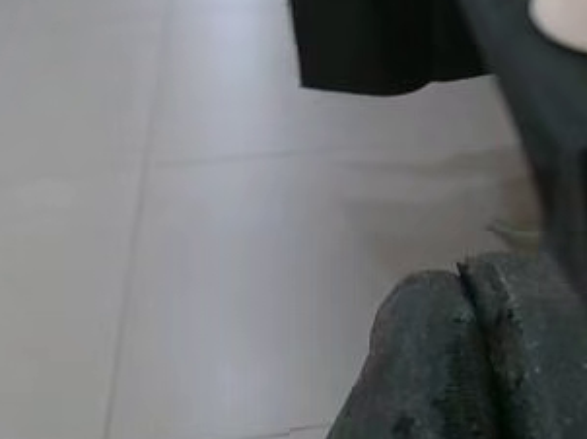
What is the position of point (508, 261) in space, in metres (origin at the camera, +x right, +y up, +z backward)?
(0.023, -0.005, -0.083)

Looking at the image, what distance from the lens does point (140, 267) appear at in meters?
1.142

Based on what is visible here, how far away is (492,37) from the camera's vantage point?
299 mm

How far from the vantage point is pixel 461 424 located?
0.209ft

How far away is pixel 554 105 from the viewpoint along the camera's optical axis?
0.846ft

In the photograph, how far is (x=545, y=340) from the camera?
69 millimetres

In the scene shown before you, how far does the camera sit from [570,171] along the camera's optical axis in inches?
9.72

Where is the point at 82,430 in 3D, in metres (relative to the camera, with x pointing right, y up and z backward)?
(-0.239, -0.244, -0.962)

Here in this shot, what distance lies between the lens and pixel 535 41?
0.937 ft

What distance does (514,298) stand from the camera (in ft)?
0.248

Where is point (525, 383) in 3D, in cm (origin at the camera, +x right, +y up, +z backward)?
(2.0, -1.4, -6.6)

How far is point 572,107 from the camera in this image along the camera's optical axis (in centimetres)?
25.1
